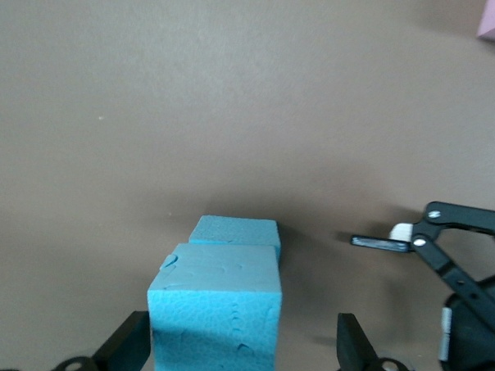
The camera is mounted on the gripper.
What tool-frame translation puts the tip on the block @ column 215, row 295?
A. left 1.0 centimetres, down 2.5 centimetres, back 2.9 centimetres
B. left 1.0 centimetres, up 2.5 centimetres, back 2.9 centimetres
B
